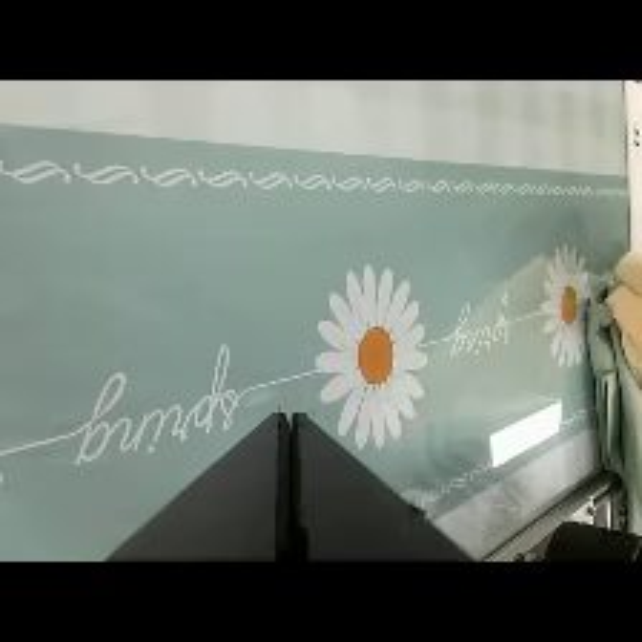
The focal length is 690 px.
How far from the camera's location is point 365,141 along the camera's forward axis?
453 millimetres

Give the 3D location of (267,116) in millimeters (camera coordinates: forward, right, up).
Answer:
(390, -17, 123)

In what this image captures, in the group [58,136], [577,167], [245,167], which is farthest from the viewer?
[577,167]

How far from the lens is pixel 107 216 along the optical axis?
0.317 meters

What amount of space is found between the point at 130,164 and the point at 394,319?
0.724 feet

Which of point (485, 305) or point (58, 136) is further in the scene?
point (485, 305)

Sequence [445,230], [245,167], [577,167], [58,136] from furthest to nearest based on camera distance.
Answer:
[577,167]
[445,230]
[245,167]
[58,136]

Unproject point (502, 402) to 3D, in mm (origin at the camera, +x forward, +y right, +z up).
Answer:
(586, 174, -60)

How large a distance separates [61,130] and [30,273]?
6.5 cm

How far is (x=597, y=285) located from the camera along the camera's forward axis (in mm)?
739

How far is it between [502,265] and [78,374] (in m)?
0.398

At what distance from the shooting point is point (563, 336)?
67.4 cm

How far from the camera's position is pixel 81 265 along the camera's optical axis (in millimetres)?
308

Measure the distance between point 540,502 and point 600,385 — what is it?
0.159m

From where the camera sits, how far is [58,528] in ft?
0.983

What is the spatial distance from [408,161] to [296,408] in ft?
0.659

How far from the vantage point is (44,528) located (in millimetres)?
295

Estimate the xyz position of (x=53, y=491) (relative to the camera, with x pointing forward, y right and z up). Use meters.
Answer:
(0.298, -0.106, -0.069)

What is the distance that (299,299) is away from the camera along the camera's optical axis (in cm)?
40.8

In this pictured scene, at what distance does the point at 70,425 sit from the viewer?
0.304m

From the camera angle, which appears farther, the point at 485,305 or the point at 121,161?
the point at 485,305

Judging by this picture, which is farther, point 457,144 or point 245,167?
point 457,144

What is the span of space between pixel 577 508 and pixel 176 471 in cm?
46.9
